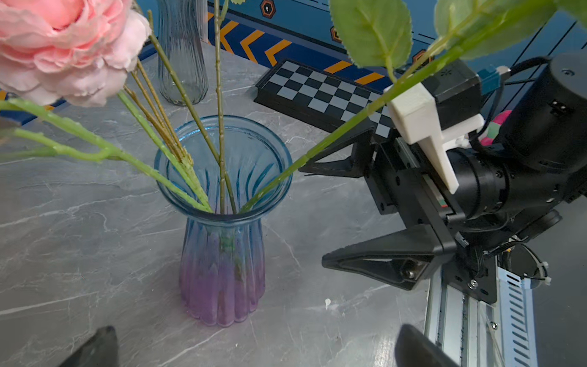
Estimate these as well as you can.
Prompt: How far would I have to move to get from the surface at (181, 154) to the surface at (24, 5) in a straight line?
Response: about 4.7 inches

Prompt: How far would I have to move to get from the surface at (398, 324) to the surface at (233, 277) in a straight line?
Response: about 9.5 inches

Prompt: How far would I have to move to get from the surface at (86, 65) to the surface at (332, 70) in a straight line?
Response: about 27.8 inches

Prompt: Let me know how far beyond the surface at (86, 65) the surface at (422, 124) sits along the viewing direction.
Response: about 3.1 inches

Prompt: depth from camera for the surface at (233, 277)
Response: about 10.7 inches

Prompt: Camera distance of the surface at (181, 154)?
Response: about 8.1 inches

